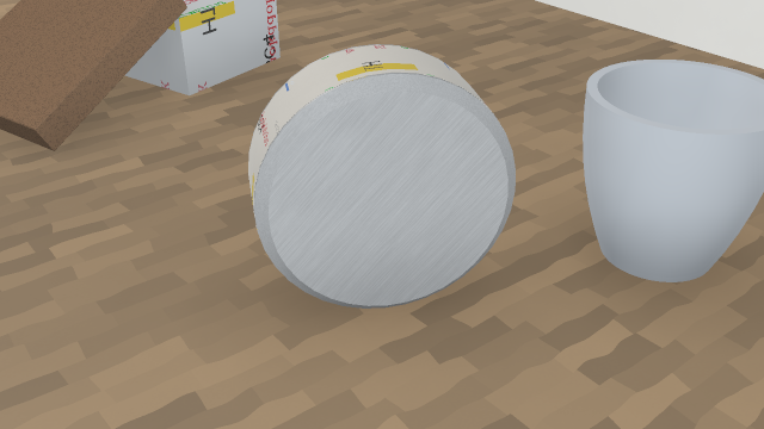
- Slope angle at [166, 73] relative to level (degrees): 90
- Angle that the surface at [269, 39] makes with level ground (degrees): 90
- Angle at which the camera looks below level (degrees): 31
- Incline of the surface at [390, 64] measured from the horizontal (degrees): 4
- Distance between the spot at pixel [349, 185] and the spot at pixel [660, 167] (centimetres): 10.0
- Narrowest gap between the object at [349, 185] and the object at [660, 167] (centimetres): 3.2
